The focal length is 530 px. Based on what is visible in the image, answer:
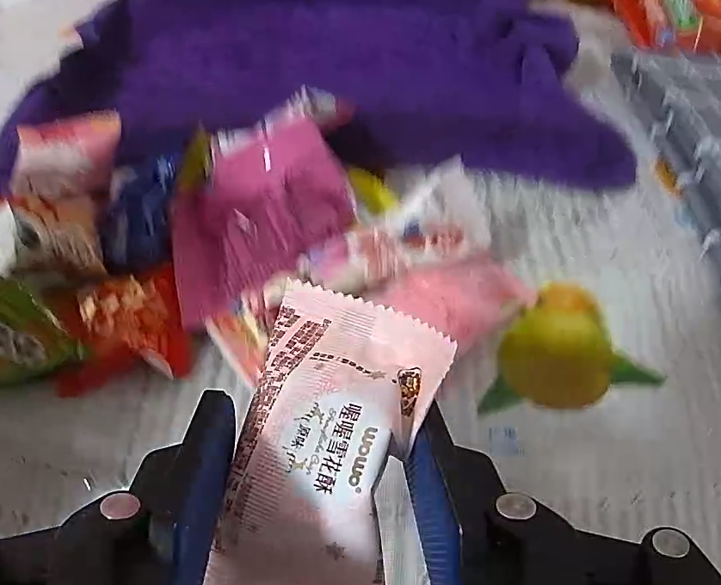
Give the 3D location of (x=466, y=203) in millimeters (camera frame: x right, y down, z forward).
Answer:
(46, -38, 224)

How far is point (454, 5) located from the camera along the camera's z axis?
36.3 centimetres

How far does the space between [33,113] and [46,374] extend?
0.614 feet

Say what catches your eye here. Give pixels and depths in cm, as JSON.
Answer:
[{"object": "pale pink snack packet", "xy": [330, 458], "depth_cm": 10.2}]

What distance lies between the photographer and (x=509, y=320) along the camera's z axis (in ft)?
0.750

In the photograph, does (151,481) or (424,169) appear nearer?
(151,481)

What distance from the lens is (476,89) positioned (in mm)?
313

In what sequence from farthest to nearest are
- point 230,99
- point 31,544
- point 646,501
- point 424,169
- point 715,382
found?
point 230,99 → point 424,169 → point 715,382 → point 646,501 → point 31,544

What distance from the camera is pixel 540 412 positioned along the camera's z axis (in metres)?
0.203

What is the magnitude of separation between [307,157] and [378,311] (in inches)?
4.58

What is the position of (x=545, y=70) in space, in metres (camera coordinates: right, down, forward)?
(0.111, -0.127, 0.277)

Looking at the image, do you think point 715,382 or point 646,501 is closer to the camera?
point 646,501

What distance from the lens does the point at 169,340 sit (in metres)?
0.219

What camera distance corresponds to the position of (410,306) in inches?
8.51

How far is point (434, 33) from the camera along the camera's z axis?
13.93 inches

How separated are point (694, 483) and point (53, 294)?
306 mm

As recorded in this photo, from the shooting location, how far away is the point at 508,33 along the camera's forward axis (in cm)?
31.8

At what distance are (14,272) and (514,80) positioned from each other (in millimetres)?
308
